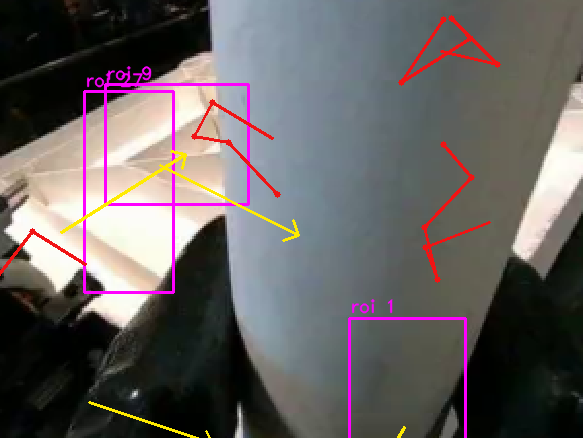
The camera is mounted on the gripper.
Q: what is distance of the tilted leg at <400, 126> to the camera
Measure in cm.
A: 4.9 cm
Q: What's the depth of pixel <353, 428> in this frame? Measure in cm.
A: 7.4 cm
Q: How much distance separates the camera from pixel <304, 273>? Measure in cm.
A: 6.1 cm
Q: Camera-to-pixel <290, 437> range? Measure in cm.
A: 7.7 cm
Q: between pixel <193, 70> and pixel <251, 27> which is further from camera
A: Pixel <193, 70>
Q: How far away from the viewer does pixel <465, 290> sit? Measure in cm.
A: 6.3 cm
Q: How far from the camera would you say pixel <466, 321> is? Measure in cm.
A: 6.8 cm
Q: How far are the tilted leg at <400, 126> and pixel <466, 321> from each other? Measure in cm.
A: 3.3 cm
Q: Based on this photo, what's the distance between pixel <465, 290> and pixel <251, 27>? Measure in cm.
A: 4.2 cm
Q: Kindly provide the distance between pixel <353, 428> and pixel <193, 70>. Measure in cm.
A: 56.1 cm
